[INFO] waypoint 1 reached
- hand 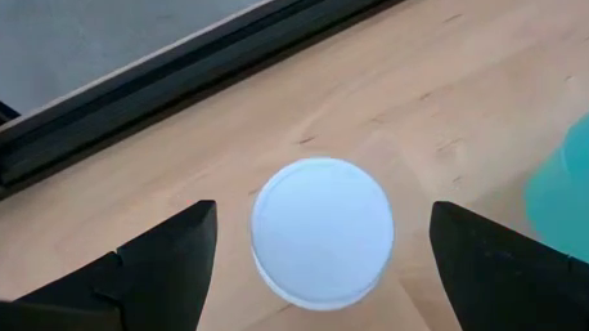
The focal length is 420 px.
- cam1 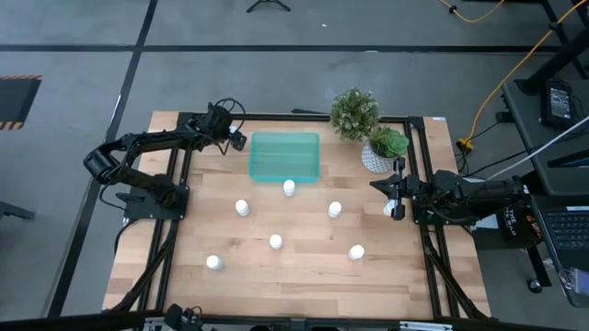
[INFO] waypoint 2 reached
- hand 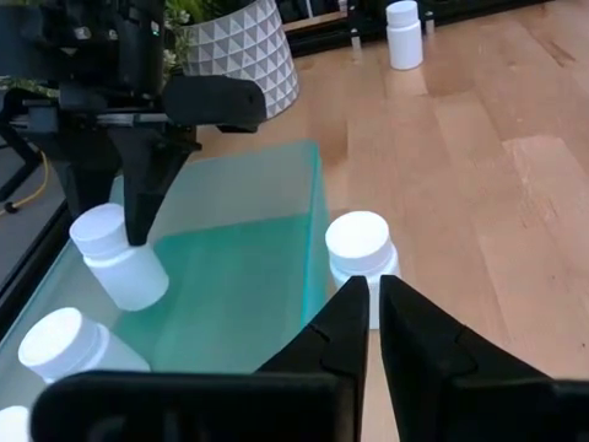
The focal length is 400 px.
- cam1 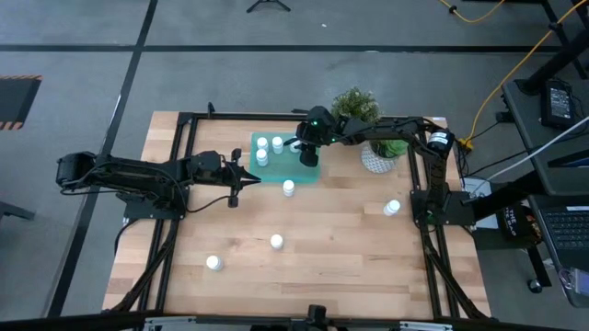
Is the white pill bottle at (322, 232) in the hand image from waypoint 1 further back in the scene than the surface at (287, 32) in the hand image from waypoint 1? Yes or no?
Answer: No
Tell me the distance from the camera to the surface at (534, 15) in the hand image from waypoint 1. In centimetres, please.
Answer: 20.7 centimetres
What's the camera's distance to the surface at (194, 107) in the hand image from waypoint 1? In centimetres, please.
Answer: 19.4 centimetres
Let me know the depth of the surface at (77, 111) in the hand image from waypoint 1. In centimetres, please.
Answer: 18.0 centimetres
